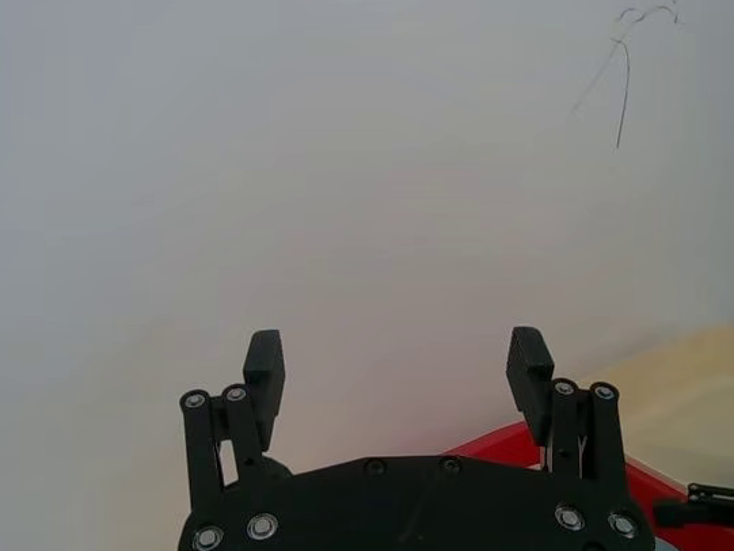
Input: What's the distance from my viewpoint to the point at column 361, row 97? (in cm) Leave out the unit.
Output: 40.5
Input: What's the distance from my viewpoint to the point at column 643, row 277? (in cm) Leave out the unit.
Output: 62.9
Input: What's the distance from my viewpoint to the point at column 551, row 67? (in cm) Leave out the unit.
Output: 48.3
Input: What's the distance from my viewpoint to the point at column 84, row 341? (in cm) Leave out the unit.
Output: 35.7
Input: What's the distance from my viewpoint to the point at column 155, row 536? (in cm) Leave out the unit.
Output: 41.6
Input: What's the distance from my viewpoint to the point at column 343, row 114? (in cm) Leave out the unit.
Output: 40.2
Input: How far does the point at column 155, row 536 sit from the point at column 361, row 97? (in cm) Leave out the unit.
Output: 37.3
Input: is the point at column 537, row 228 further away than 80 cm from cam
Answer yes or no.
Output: no
